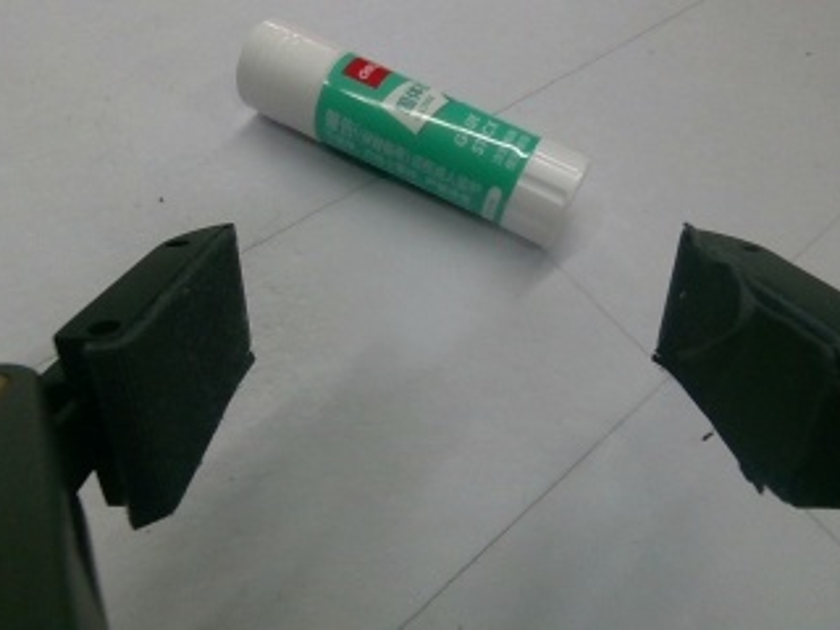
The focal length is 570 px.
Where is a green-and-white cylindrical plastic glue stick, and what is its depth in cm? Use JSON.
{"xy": [360, 108], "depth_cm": 14.6}
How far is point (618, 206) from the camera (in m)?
0.167
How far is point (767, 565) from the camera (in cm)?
12.4
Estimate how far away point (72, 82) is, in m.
0.169
